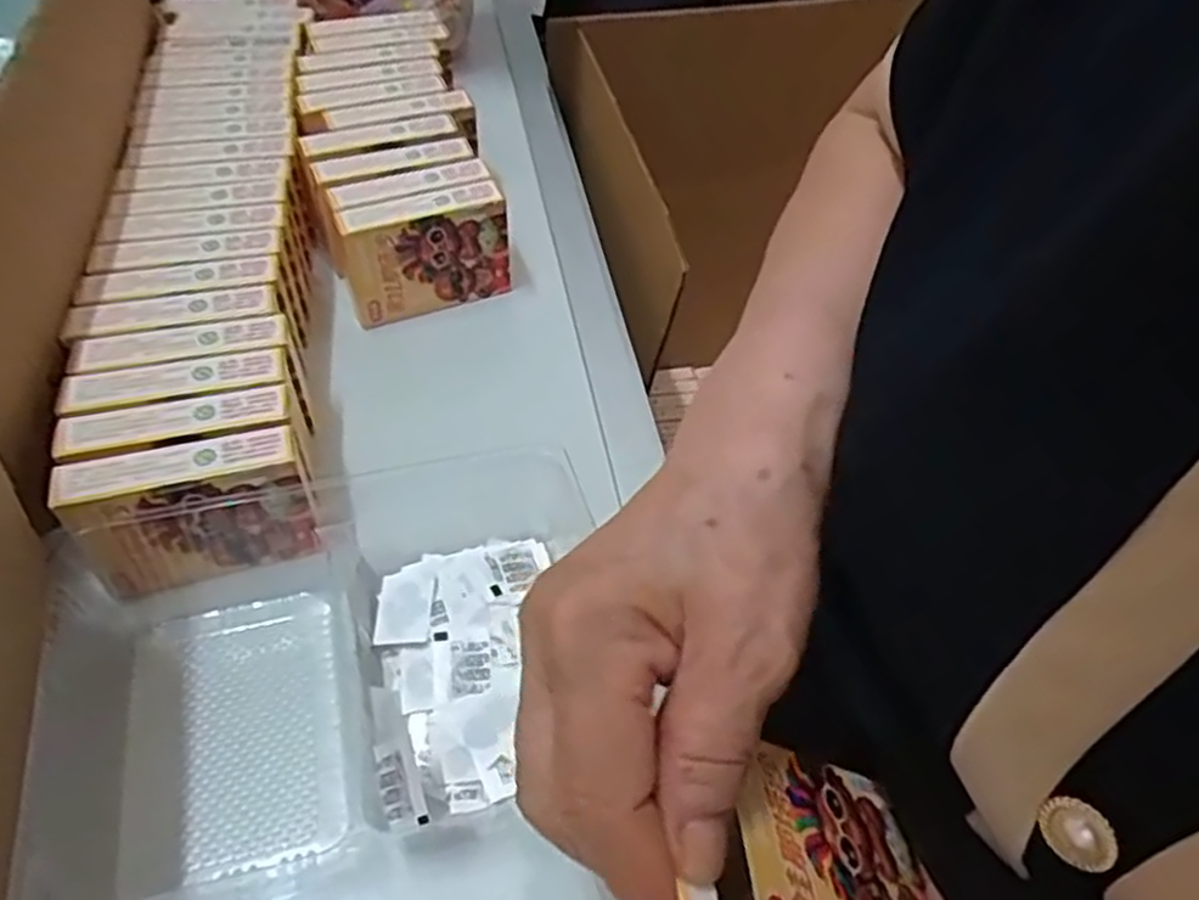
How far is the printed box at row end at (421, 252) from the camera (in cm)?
49.1
